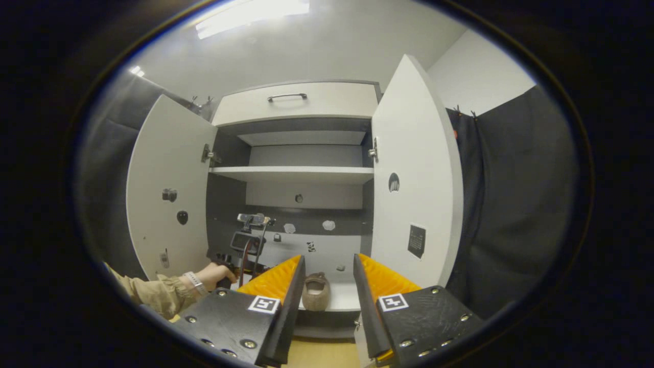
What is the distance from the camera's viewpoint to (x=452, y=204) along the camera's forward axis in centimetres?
10.9

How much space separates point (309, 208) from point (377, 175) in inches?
14.70

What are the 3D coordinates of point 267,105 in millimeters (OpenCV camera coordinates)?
(-173, -265, 392)

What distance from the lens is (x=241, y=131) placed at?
0.457 meters

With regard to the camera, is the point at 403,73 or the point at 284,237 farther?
the point at 284,237

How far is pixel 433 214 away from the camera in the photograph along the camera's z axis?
13.7 cm

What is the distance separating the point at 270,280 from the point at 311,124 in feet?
1.466

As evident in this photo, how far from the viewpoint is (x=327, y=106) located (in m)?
0.388

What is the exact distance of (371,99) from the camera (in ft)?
1.276

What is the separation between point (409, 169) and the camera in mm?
196

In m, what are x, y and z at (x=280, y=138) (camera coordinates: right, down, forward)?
(-0.182, -0.212, 0.578)

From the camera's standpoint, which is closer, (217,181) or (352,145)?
(217,181)

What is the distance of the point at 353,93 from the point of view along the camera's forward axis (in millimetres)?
393

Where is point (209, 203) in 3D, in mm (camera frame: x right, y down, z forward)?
(-359, 54, 402)

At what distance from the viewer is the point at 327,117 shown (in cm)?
39.6

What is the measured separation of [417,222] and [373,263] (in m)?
0.085

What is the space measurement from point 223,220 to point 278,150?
395 mm

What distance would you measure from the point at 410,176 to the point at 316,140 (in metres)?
0.485

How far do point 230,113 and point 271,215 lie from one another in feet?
1.532

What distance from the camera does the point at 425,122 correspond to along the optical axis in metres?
0.145

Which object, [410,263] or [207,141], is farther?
[207,141]

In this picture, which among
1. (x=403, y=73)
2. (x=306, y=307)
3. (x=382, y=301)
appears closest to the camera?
(x=382, y=301)

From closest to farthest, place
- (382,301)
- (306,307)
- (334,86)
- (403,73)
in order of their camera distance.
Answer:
(382,301) < (403,73) < (306,307) < (334,86)
